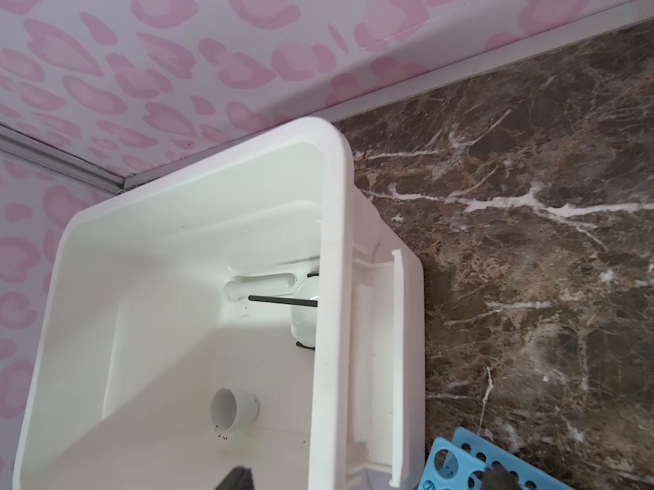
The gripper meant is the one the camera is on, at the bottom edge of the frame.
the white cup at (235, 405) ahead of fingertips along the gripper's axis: 8.4 in.
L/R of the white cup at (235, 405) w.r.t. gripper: Left.
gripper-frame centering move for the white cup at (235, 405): 5.1 in to the left / 7.1 in down.
